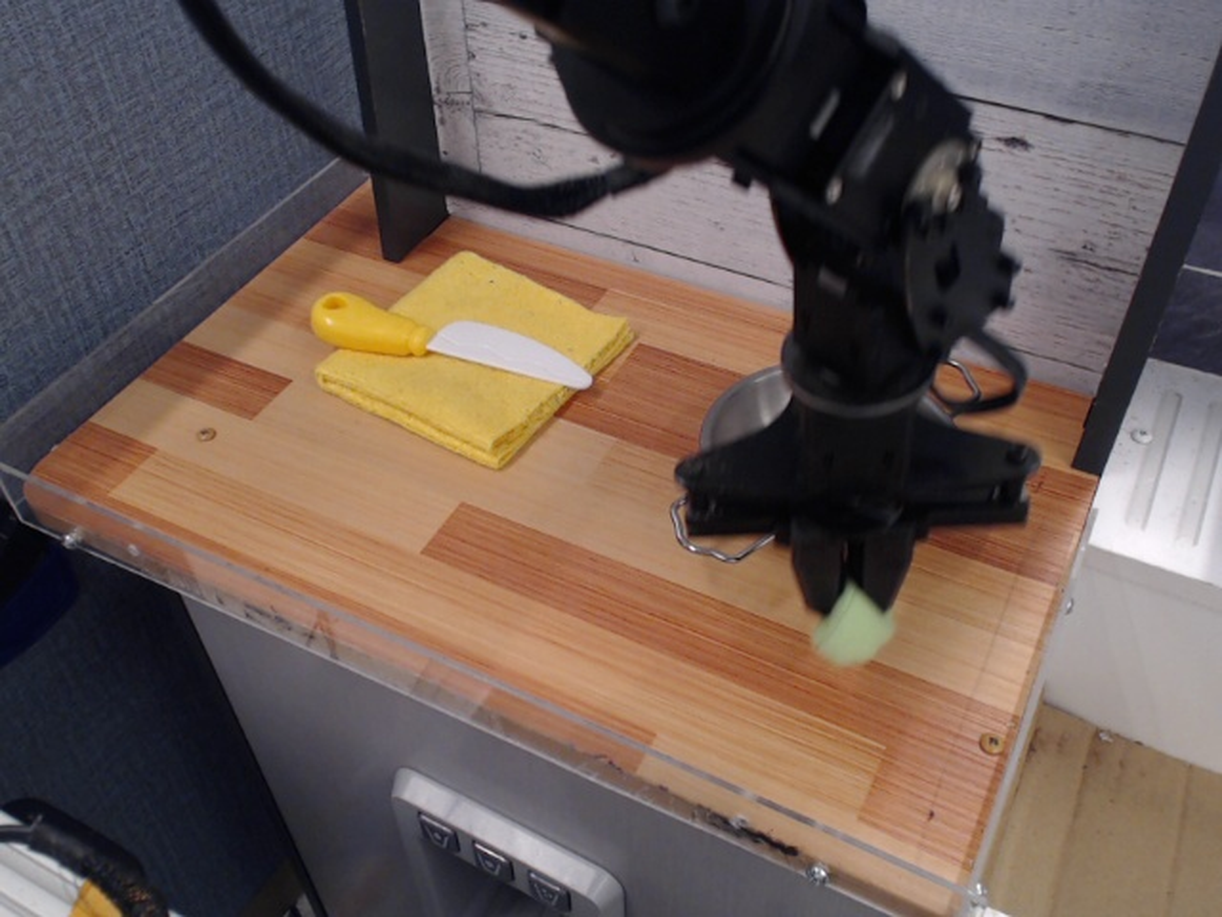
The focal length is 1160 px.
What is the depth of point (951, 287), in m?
0.270
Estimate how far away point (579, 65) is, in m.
0.193
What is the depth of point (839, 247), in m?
0.281
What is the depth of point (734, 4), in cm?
17.6
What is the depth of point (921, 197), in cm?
24.0
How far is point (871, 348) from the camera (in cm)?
28.0
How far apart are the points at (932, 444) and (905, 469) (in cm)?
2.0
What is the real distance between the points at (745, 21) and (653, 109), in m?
0.019
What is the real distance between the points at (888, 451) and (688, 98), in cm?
16.1
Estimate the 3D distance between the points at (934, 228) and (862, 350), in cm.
4.2
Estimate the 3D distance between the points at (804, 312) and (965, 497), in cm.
9.3
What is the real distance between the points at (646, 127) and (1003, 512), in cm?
20.6
